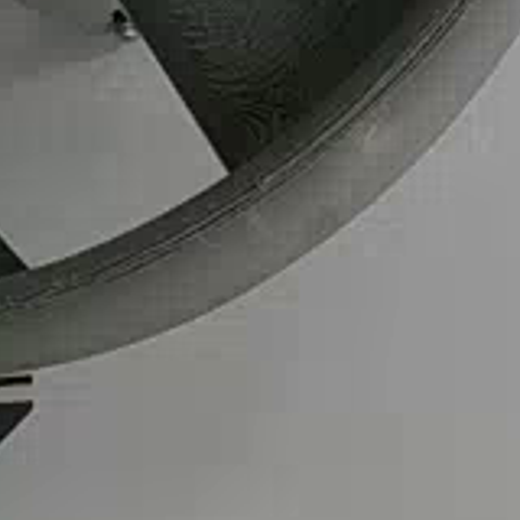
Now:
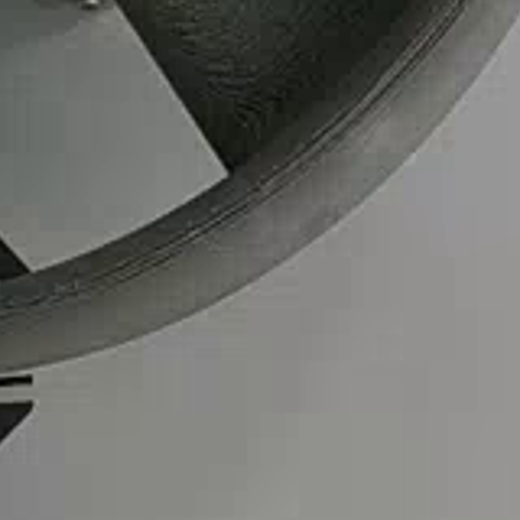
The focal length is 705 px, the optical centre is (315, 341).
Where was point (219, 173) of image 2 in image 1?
[221, 176]
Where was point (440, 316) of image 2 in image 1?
[383, 291]
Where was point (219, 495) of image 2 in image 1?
[211, 428]
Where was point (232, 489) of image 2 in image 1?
[221, 423]
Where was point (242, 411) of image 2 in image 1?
[229, 363]
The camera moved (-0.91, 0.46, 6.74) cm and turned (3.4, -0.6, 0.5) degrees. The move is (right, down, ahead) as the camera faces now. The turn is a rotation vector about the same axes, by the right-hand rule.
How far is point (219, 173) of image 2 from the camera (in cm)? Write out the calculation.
Same point in image 1: (221, 176)
Lens distortion: small
Without the rotation = (221, 176) rotated by (-3.4, 0.6, -0.5) degrees = (228, 221)
Parallax in y = 221 - 173 = 48 px
Pixels from centre = 221 - 341 = -120 px
Depth = (focal length × move down - pixels from centre × move ahead) / parallax = (705 × 0.46 - (-120) × 6.74) / 48 = (324.3 - (-808.8)) / 48 = 1133.1 / 48 = 23.6 cm
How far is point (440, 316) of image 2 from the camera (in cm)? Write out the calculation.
Same point in image 1: (383, 291)
Lens distortion: small
Without the rotation = (383, 291) rotated by (-3.4, 0.6, -0.5) degrees = (390, 332)
Parallax in x = 390 - 440 = -50 px
Pixels from centre = 390 - 315 = 75 px
Depth = (focal length × move right - pixels from centre × move ahead) / parallax = (705 × (-0.91) - 75 × 6.74) / (-50) = (-641.55 - 505.5) / (-50) = -1147.05 / (-50) = 22.9 cm
